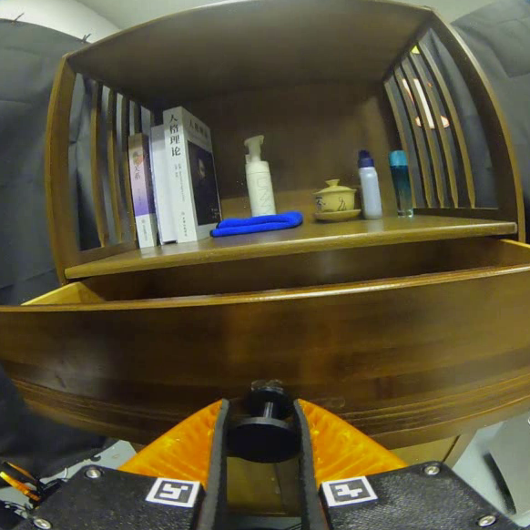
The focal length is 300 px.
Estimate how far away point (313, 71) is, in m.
0.445
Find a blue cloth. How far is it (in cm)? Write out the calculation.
Pixel: (233, 226)
Opposite edges: (213, 229), (302, 218)
Size in the image = √((302 - 213)² + (229 - 218)²) = 90 px
True size ≈ 14.3 cm
Distance = focal length · true size / size in the image = 300 · 14.3 / 90 = 47.7 cm
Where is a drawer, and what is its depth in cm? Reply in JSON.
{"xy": [427, 349], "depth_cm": 13.8}
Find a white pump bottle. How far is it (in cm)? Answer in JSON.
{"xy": [261, 197], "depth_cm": 49.4}
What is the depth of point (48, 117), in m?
0.257
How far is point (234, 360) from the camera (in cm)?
15.0
